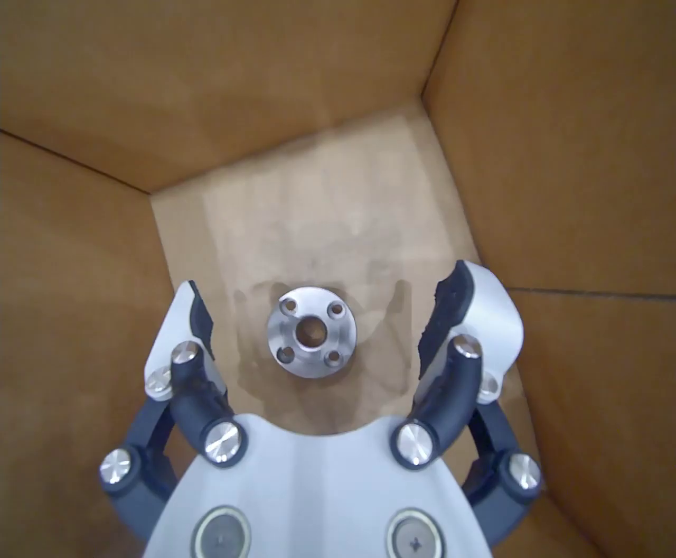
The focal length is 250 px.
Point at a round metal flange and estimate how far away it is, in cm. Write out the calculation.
Location: (310, 324)
Edge pixels: (312, 286), (312, 378)
Apparent size = 378 − 286 = 92 px
Physical size ≈ 5.7 cm
Distance from the camera = focal length × physical size / apparent size = 250 × 5.7 / 92 = 15.5 cm
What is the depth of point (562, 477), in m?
0.13
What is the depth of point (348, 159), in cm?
17.4
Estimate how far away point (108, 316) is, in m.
0.13
